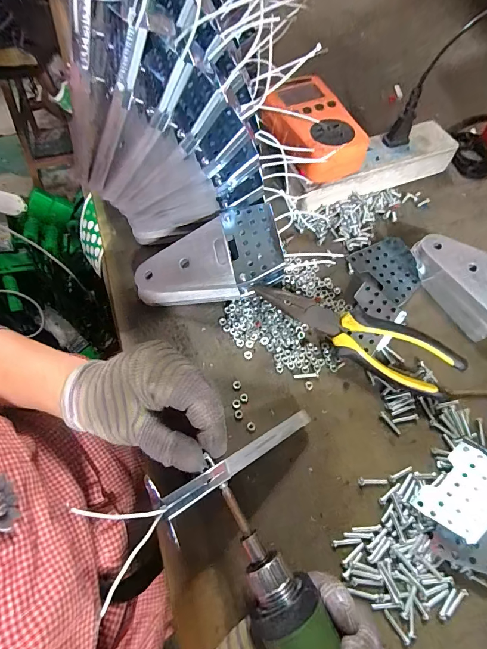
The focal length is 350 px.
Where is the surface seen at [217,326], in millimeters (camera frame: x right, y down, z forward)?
(-27, 4, 335)

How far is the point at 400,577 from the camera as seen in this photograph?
0.253 metres

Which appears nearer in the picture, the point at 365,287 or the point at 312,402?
the point at 312,402

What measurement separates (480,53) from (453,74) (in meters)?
0.070

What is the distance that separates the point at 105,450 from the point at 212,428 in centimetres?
19.8

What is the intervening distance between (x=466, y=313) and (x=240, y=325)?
21.2 centimetres

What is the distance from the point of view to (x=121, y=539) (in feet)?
1.003

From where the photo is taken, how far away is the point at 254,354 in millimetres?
322

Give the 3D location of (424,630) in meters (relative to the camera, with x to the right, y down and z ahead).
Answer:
(0.127, 0.219, 0.242)

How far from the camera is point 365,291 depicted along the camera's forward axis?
1.150 ft

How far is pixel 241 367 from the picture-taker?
0.316m

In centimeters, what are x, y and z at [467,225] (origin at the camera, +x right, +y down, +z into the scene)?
(24.2, -10.5, 40.9)

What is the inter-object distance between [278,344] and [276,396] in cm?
4.9

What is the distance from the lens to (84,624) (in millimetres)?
218

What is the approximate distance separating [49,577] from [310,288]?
316mm

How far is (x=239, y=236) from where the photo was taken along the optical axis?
1.037 feet

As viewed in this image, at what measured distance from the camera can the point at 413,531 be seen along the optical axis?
26.7 centimetres

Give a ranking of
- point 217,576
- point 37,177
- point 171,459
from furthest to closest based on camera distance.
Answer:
point 37,177
point 217,576
point 171,459

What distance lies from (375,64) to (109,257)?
0.469 m

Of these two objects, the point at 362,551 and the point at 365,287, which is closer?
the point at 362,551

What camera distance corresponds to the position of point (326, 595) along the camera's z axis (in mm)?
199

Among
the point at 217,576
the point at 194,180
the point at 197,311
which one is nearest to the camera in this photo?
the point at 217,576

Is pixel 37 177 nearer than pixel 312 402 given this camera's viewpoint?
No
